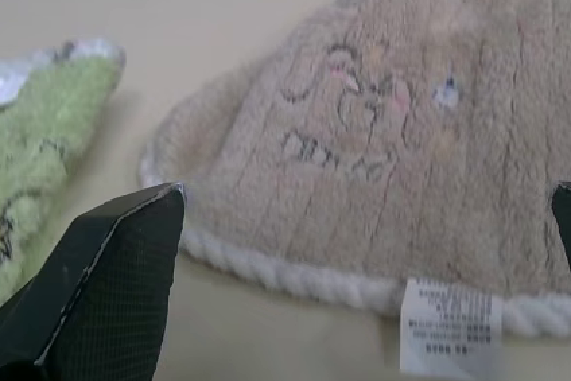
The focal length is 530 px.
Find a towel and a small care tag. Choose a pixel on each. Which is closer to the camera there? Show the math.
Towel: at (500, 58), depth ≈ 19.1 cm
Small care tag: at (449, 322), depth ≈ 13.4 cm
Compare the depths: 13.4 < 19.1
Closer: small care tag
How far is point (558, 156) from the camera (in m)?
0.158
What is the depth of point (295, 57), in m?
0.205
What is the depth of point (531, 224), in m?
0.146
